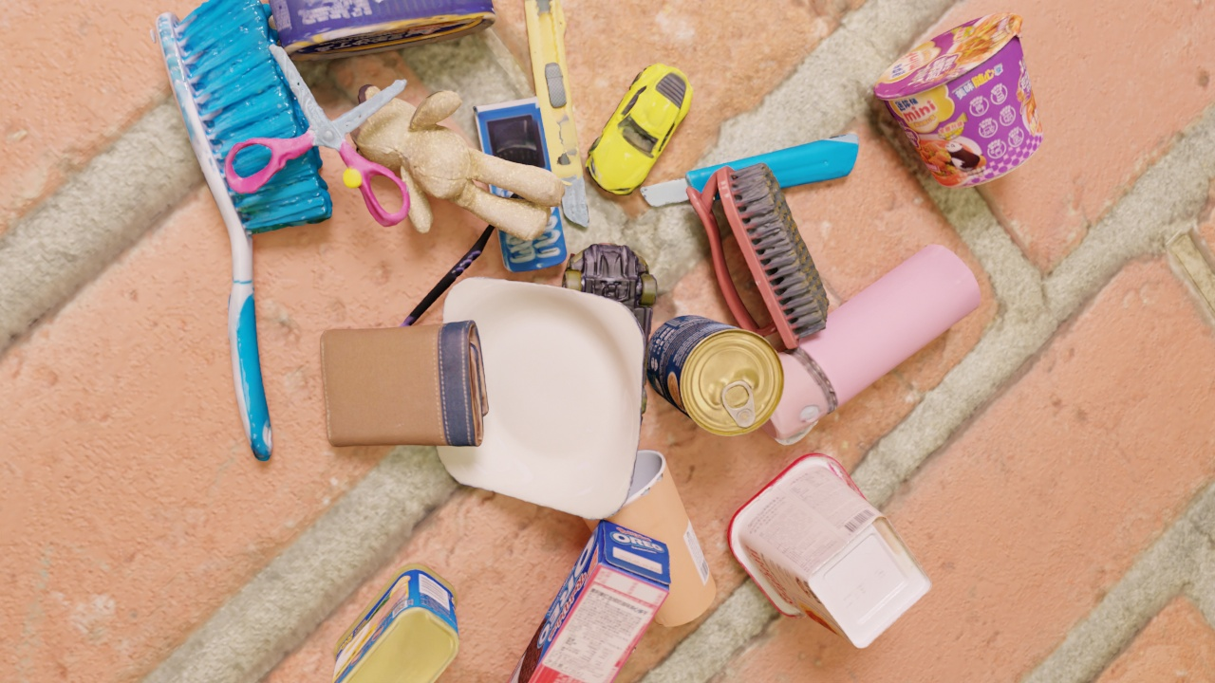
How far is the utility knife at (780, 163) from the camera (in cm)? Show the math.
Opposite edges: (644, 200), (857, 152)
Real size across the line of sight ≈ 17.2 cm
Size in pixels = √((857 − 644)² + (200 − 152)²) = 218 px
Focal length ≈ 870 px
Distance = focal length × real size ÷ size in pixels = 870 × 17.2 ÷ 218 = 68.6 cm
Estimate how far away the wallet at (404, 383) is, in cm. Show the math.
Opposite edges: (324, 384), (485, 384)
Real size across the line of sight ≈ 11.6 cm
Size in pixels = 485 − 324 = 161 px
Distance = focal length × real size ÷ size in pixels = 870 × 11.6 ÷ 161 = 62.7 cm
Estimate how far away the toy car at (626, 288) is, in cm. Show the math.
Opposite edges: (564, 270), (645, 402)
Real size across the line of sight ≈ 11.8 cm
Size in pixels = √((645 − 564)² + (402 − 270)²) = 155 px
Distance = focal length × real size ÷ size in pixels = 870 × 11.8 ÷ 155 = 66.2 cm
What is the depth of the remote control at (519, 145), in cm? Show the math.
Opposite edges: (506, 102), (538, 269)
Real size across the line of sight ≈ 12.7 cm
Size in pixels = √((538 − 506)² + (269 − 102)²) = 170 px
Distance = focal length × real size ÷ size in pixels = 870 × 12.7 ÷ 170 = 65.0 cm
